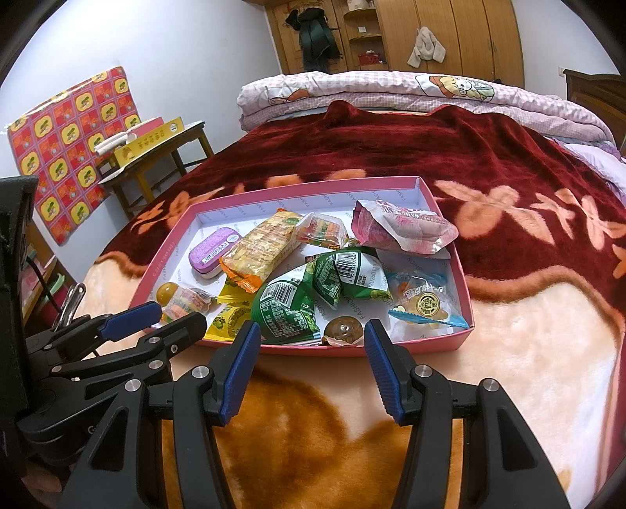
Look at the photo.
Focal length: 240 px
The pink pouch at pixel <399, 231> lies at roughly 5.6 in from the camera.
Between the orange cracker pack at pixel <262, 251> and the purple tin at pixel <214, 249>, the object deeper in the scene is the purple tin.
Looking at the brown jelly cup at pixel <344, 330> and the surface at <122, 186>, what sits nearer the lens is the brown jelly cup at pixel <344, 330>.
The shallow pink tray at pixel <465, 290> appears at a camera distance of 5.1 in.
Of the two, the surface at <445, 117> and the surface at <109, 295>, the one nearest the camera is the surface at <109, 295>.
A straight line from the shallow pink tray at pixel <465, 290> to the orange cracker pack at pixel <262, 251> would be 6.0 in long.
